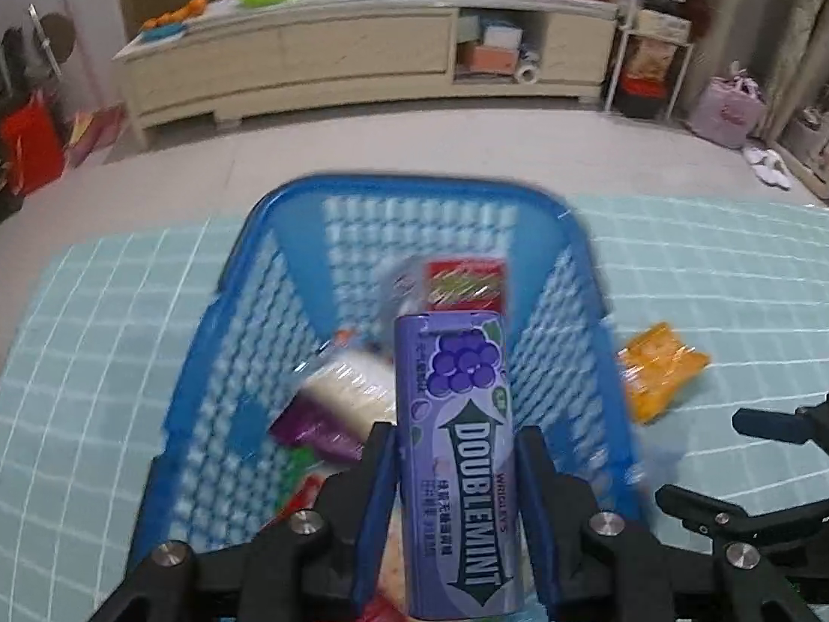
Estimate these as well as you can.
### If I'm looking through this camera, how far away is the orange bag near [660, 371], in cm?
Around 31.5 cm.

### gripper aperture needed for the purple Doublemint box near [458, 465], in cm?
About 2.7 cm across.

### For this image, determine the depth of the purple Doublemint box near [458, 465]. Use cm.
About 10.1 cm from the camera.

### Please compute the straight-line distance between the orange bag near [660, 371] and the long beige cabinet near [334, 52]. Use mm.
Around 1365 mm, point to point.

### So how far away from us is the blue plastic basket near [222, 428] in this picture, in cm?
17.8 cm from the camera.

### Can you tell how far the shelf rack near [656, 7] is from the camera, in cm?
Depth: 123.6 cm.

